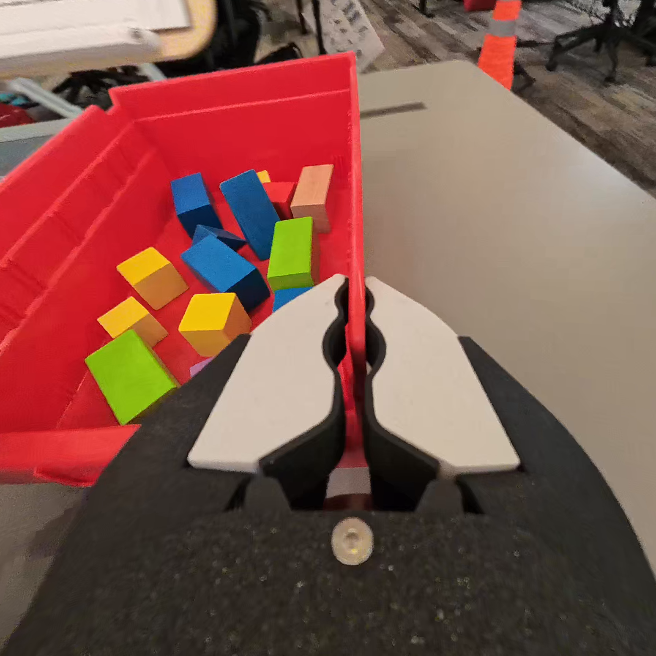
the grey table seen at [543, 250] z-depth = 27 cm
measured depth of the spot at pixel [492, 220] = 30 cm
nearest to cam (the spot at pixel [446, 34]|the spot at pixel [266, 37]) = the spot at pixel [446, 34]
